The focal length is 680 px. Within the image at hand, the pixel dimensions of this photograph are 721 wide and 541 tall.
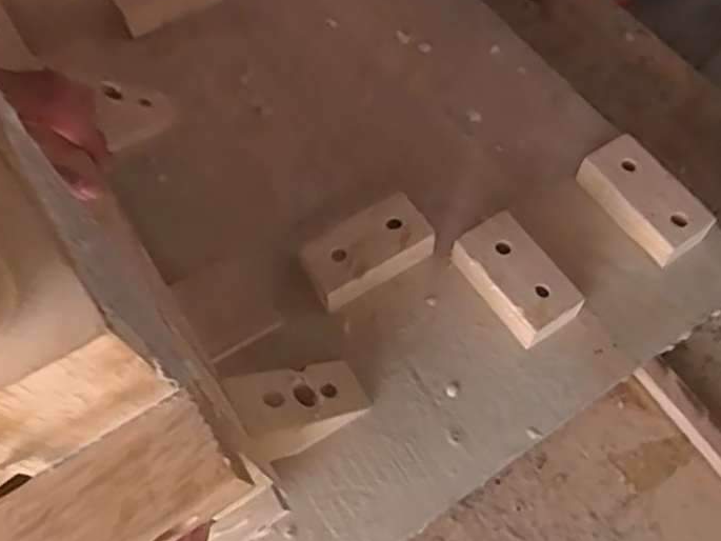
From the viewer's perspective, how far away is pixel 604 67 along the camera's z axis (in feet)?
1.810

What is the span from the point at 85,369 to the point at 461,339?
312 mm

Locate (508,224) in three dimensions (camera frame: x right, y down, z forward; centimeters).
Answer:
(9.0, -2.8, 40.6)

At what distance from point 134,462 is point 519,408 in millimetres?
284

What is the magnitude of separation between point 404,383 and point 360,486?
0.200ft

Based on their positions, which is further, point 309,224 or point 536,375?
point 309,224

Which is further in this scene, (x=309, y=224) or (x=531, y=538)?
(x=309, y=224)

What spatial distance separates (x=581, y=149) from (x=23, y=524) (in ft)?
1.357

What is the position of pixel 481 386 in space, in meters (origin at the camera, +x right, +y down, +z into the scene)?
(0.070, 0.067, 0.388)

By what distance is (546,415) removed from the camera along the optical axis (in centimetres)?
37.6

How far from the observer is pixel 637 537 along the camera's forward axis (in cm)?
37.7

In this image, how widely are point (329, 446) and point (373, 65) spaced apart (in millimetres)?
282

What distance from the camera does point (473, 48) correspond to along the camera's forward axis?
1.680 feet

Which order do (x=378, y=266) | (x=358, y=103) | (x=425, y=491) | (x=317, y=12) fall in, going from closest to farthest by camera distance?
(x=425, y=491)
(x=378, y=266)
(x=358, y=103)
(x=317, y=12)

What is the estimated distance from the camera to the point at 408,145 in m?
0.473

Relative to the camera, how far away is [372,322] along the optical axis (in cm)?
40.7

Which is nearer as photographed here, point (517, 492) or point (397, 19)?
point (517, 492)

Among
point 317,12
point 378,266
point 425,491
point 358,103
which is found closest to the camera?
point 425,491

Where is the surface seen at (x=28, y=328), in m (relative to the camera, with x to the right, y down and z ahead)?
(-0.045, 0.008, 0.098)

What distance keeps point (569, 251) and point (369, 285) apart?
13.2cm

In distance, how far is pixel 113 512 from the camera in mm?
127

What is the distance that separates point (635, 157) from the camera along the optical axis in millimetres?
429

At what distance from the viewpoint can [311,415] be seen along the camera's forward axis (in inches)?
13.71
